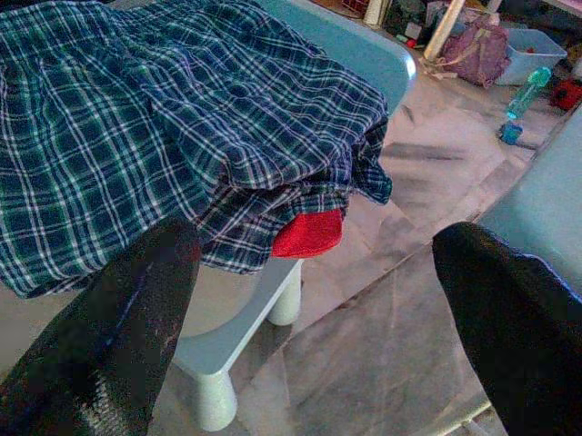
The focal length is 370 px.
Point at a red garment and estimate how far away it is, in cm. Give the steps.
Position in the image: (312, 233)
Edges: (275, 239), (341, 231)
Size in pixels = √((341 − 275)² + (239 − 231)²) = 66 px
Physical size ≈ 4.7 cm
Distance = focal length × physical size ÷ size in pixels = 370 × 4.7 ÷ 66 = 26.3 cm
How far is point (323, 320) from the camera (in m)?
0.857
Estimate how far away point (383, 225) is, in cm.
105.5
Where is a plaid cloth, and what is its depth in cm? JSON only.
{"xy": [195, 109], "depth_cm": 21.7}
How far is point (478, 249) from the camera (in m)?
0.082
